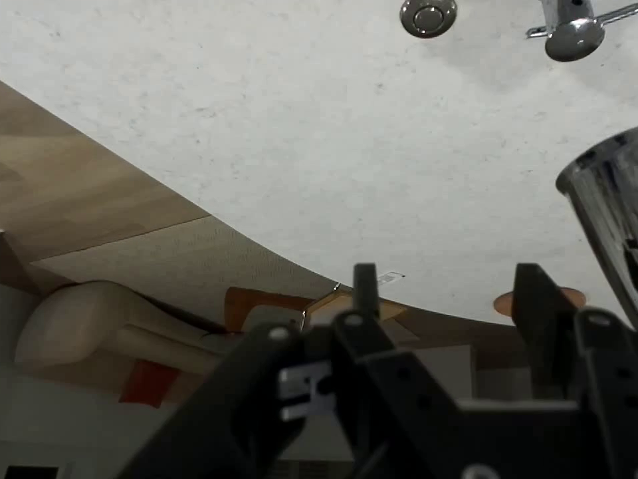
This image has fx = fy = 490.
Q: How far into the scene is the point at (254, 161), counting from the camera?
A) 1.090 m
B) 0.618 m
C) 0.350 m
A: B) 0.618 m
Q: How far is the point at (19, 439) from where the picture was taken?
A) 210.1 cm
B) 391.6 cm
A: B) 391.6 cm
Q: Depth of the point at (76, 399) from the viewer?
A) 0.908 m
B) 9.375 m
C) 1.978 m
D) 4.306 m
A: D) 4.306 m
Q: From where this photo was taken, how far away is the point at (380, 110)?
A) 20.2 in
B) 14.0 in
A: A) 20.2 in
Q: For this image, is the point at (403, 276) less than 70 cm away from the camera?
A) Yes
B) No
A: B) No
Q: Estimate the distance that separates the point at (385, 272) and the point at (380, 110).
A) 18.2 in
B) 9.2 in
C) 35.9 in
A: A) 18.2 in
